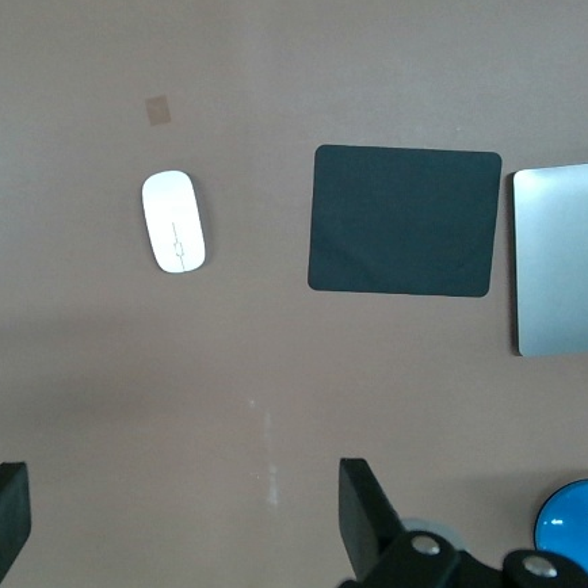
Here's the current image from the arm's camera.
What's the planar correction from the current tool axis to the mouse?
left 1.7 in; up 3.6 in
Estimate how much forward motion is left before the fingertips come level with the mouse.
16.6 in
